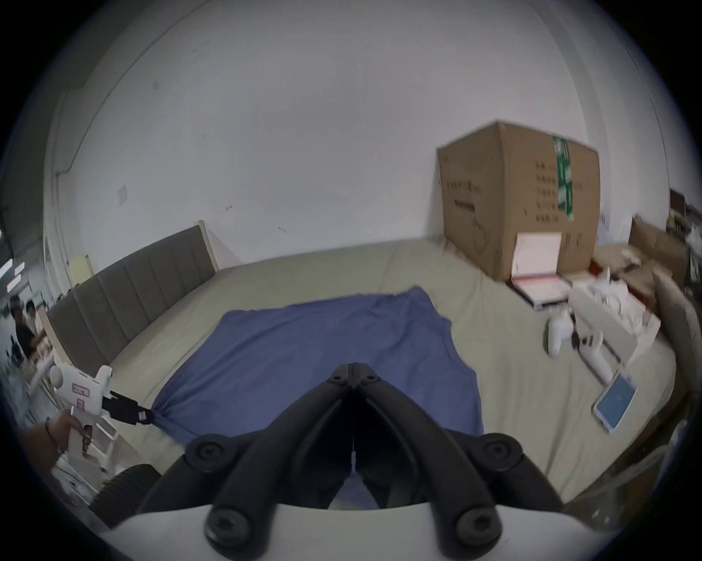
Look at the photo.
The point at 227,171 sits 1012 millimetres from the camera.
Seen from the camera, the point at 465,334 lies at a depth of 388 millimetres.
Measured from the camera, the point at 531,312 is 385 millimetres away.
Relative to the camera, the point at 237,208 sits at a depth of 1114 millimetres.
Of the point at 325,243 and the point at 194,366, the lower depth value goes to the point at 194,366.
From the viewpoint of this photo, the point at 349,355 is 396 millimetres away.
